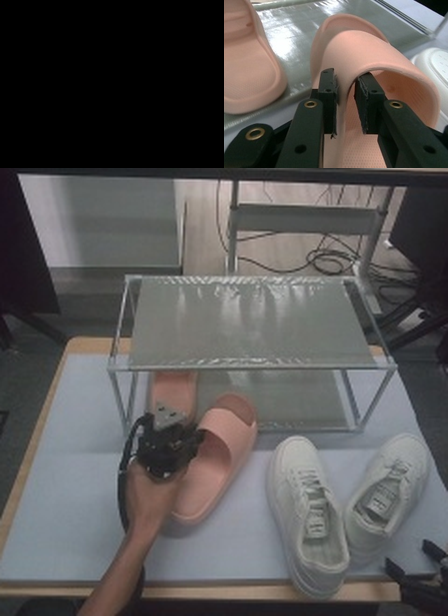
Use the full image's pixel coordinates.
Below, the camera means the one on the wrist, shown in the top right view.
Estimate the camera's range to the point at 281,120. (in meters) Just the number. 0.188
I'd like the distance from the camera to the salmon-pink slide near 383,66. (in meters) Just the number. 0.093
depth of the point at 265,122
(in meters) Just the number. 0.184
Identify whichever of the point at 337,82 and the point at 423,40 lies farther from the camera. point at 423,40
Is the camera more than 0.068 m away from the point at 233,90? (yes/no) yes
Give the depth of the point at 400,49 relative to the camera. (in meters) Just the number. 0.302
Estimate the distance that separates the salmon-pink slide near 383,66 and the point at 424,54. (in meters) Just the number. 0.163
